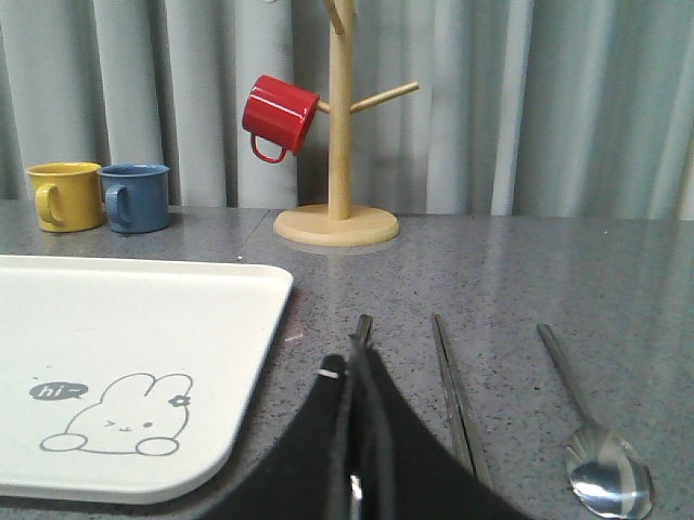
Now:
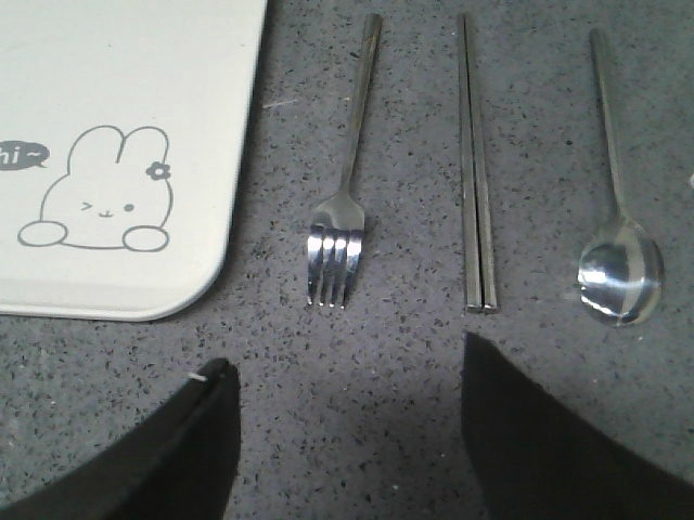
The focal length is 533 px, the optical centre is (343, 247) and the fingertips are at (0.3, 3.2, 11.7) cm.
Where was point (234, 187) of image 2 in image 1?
[244, 410]
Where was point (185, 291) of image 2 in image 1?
[184, 484]
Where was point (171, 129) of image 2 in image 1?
[197, 375]
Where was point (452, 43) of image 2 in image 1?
[428, 330]
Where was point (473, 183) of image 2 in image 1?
[457, 407]
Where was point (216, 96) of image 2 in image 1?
[237, 357]
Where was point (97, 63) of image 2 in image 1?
[144, 338]
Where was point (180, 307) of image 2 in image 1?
[175, 495]
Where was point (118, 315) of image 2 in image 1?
[116, 502]
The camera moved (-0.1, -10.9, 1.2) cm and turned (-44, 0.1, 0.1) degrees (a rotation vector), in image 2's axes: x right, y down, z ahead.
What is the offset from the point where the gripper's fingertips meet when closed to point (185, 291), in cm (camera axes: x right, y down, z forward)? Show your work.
In image 1: (184, 484)
Lens distortion: small
Without the rotation = (184, 484) rotated by (44, -0.1, -0.1) degrees = (187, 53)
Disparity in y = 53 - 291 = -238 px
Pixels from centre = 53 - 247 = -194 px
Depth = (focal length * move down - pixels from centre * move ahead) / disparity = (533 * (-10.9) - (-194) * 1.2) / (-238) = (-5809.7 - (-232.8)) / (-238) = -5576.9 / (-238) = 23.4 cm
Right of the camera = (x - centre x) * depth / focal length = (185 - 343) * 23.4 / 533 = -6.9 cm
Down from the camera = (y - centre y) * depth / focal length = (291 - 247) * 23.4 / 533 = 1.9 cm
From the fingertips = (right, down, depth) - fingertips = (-6.9, 1.9, 23.4) - (0.3, 3.2, 11.7) = (-7.2, -1.3, 11.7) cm
Would the fingertips close on that exact spot? no
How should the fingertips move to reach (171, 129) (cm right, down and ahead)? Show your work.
In image 1: (197, 375)
Lens distortion: small
Without the rotation = (197, 375) rotated by (44, -0.1, -0.1) degrees = (177, -67)
Disparity in y = -67 - 129 = -196 px
Pixels from centre = -67 - 247 = -314 px
Depth = (focal length * move down - pixels from centre * move ahead) / disparity = (533 * (-10.9) - (-314) * 1.2) / (-196) = (-5809.7 - (-376.8)) / (-196) = -5432.9 / (-196) = 27.7 cm
Right of the camera = (x - centre x) * depth / focal length = (171 - 343) * 27.7 / 533 = -8.9 cm
Down from the camera = (y - centre y) * depth / focal length = (129 - 247) * 27.7 / 533 = -6.1 cm
From the fingertips = (right, down, depth) - fingertips = (-8.9, -6.1, 27.7) - (0.3, 3.2, 11.7) = (-9.2, -9.3, 16.0) cm
Would the fingertips close on that exact spot? no
